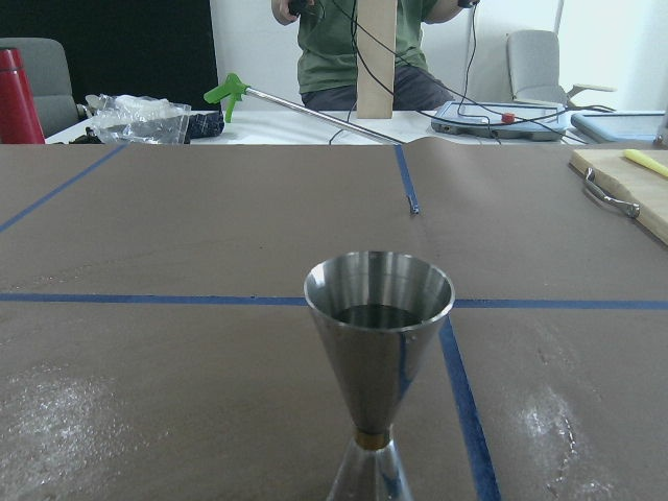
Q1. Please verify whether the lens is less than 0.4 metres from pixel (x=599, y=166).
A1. Nope

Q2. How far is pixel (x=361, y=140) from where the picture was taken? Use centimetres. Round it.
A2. About 109 centimetres

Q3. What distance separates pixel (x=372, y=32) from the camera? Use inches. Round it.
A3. About 47 inches

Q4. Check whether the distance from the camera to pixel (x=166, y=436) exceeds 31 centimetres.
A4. Nope

